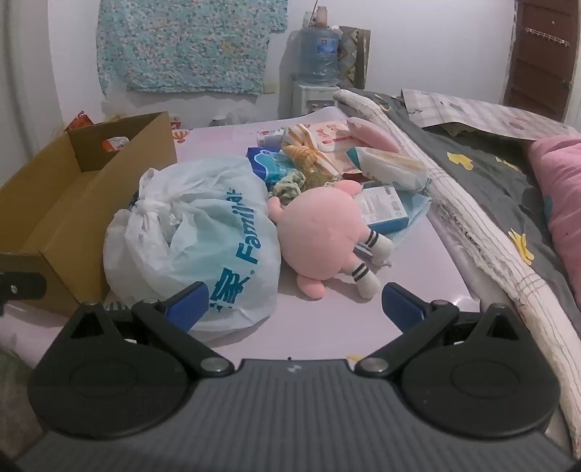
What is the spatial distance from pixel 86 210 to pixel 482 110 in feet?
3.170

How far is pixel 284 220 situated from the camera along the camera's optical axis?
0.284 meters

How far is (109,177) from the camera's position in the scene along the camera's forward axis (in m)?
0.282

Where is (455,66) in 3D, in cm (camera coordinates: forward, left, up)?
(172.8, -134.5, 129.3)

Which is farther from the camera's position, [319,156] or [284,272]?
[319,156]

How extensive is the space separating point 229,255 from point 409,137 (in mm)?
452

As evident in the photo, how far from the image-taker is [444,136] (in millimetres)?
571

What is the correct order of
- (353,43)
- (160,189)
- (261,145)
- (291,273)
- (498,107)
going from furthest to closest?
(353,43) → (498,107) → (261,145) → (291,273) → (160,189)

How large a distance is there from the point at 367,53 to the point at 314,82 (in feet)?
1.463

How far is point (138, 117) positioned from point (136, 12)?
167.9 cm

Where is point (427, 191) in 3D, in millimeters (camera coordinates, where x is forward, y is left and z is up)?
(409, -217, 49)

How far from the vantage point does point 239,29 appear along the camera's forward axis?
146.4cm

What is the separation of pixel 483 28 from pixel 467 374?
2.759 meters

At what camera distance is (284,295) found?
29.1 cm

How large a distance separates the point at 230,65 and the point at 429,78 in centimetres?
152.7

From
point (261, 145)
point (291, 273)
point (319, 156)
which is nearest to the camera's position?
point (291, 273)

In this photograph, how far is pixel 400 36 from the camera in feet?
5.129

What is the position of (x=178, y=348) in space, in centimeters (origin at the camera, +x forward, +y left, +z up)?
(6.0, 3.0, -3.3)

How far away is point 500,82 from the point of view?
1.820m

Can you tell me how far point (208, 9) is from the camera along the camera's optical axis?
134.3 cm

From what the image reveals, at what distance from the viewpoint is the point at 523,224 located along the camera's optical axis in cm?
33.7

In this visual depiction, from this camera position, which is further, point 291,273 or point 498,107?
point 498,107

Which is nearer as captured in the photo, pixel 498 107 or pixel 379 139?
pixel 379 139
